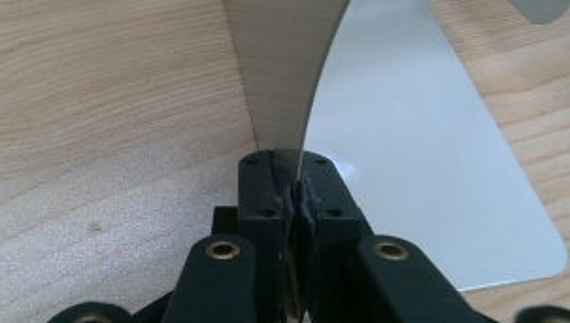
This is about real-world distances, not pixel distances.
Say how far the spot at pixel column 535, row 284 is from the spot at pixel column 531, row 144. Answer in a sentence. It comes to 0.052 metres.
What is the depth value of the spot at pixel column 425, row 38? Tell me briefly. 0.170 metres.
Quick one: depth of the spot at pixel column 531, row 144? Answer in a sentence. It's about 0.151 metres away.
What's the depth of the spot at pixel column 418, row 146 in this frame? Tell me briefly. Somewhere near 0.136 metres.
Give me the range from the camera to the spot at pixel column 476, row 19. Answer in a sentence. It's 0.184 metres away.
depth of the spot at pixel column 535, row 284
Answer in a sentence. The camera is 0.121 metres from the spot at pixel column 535, row 284.
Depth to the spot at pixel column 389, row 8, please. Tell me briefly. Somewhere near 0.177 metres.
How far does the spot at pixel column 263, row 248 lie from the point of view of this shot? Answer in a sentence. It's roughly 0.074 metres from the lens.
